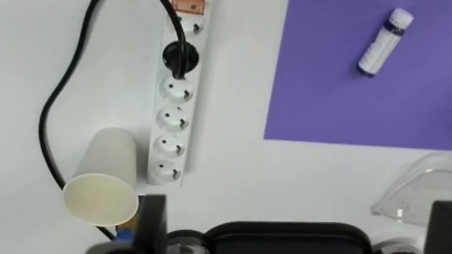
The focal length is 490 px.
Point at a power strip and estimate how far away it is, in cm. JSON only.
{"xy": [186, 84], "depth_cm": 56.9}
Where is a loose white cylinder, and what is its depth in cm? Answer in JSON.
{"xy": [384, 43], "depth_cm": 53.2}
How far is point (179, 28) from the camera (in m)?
0.511
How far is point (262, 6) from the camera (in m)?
0.530
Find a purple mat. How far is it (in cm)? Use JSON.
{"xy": [344, 97], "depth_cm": 60.3}
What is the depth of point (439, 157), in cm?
66.5
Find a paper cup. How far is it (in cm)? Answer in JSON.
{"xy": [103, 177], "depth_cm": 56.3}
